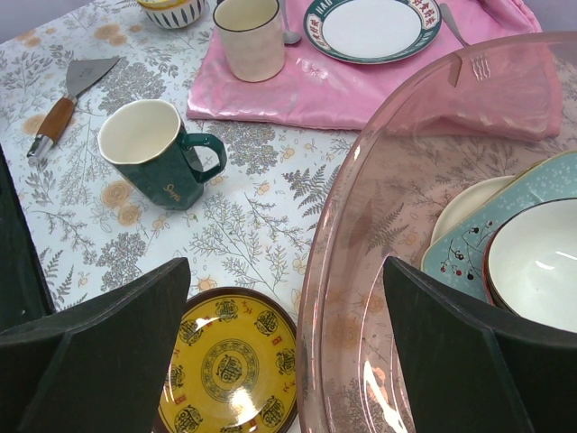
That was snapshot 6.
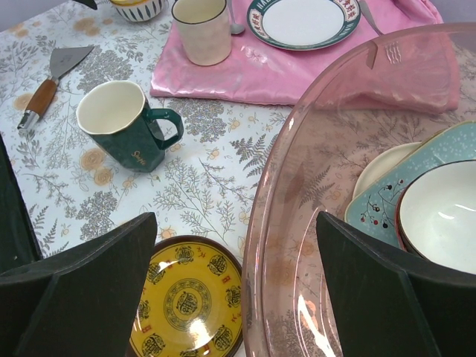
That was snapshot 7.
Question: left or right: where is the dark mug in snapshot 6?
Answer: left

